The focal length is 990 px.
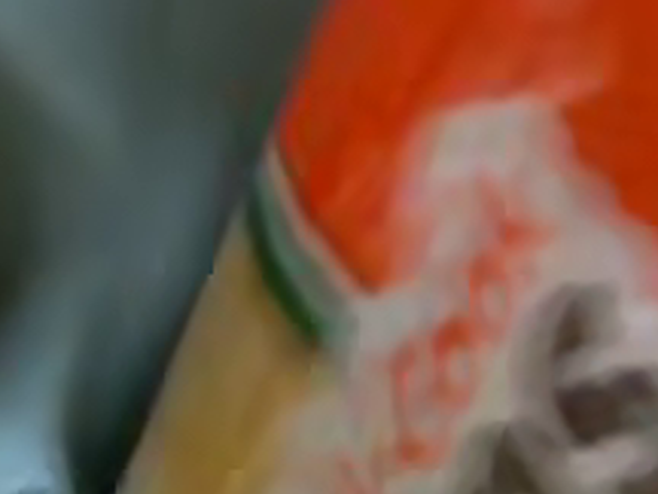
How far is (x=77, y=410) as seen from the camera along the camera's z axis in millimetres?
106

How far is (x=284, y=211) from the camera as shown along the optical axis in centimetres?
6.4

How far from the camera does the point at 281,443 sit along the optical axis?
6.3 centimetres

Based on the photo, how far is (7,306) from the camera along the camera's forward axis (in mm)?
104

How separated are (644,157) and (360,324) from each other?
0.064 feet

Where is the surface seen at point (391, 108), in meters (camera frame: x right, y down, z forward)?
(0.004, -0.008, 0.058)

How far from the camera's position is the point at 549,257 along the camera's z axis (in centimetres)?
5.1

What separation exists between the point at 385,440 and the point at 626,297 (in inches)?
0.67

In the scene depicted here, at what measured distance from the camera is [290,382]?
62 millimetres

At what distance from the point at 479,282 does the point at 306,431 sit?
0.60 inches

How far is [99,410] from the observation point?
0.346 feet

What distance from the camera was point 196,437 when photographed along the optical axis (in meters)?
0.069

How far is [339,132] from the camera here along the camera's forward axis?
0.061 metres

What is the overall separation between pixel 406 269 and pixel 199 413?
2.0cm

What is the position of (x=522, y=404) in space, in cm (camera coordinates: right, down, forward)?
(1.0, 0.8, 5.2)

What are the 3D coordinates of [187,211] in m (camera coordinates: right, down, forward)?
(-0.013, -0.003, 0.095)
